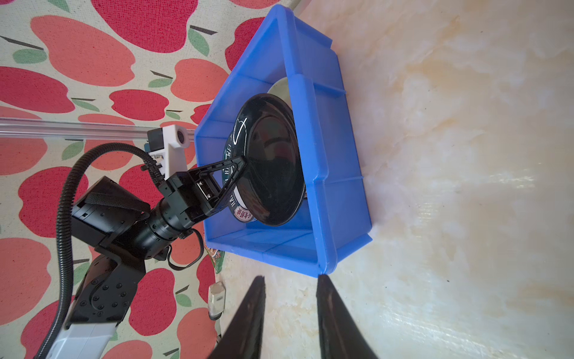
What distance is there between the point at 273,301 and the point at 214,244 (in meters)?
0.167

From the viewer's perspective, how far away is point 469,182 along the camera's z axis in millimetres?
165

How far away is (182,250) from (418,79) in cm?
82.5

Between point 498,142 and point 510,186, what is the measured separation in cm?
3.2

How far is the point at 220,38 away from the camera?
39.2 cm

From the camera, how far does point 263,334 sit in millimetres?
456

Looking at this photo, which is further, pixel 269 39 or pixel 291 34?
pixel 269 39

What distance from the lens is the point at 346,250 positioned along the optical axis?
0.191m

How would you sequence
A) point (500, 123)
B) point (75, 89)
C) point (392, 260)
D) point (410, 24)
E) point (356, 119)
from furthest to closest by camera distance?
1. point (75, 89)
2. point (356, 119)
3. point (392, 260)
4. point (410, 24)
5. point (500, 123)

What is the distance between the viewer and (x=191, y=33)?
0.372 metres

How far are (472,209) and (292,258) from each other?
0.525 feet

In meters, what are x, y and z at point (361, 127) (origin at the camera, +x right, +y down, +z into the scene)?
(0.085, -0.049, 0.238)

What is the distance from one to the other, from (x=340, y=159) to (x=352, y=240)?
0.253 feet

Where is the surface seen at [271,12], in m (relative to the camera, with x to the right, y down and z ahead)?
(-0.018, -0.149, 0.200)

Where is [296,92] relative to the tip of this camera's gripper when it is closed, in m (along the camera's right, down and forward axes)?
(0.007, -0.116, 0.085)

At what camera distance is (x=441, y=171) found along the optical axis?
0.589 ft

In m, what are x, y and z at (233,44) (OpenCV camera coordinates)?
(-0.115, -0.243, 0.409)

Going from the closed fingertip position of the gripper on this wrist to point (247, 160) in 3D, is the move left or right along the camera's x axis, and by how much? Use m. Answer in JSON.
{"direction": "left", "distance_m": 0.062}

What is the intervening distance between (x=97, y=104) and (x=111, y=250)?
0.472 m

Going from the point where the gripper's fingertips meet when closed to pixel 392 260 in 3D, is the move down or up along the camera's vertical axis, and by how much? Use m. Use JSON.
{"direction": "down", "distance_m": 0.040}

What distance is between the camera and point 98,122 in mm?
625

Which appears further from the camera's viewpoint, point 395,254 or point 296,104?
point 395,254

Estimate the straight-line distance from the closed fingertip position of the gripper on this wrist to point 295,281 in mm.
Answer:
291

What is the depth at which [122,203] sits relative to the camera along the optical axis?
0.878 feet

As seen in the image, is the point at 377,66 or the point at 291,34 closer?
the point at 291,34

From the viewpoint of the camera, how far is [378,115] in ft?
0.727

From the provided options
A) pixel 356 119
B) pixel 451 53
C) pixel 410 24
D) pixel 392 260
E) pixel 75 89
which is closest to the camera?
pixel 451 53
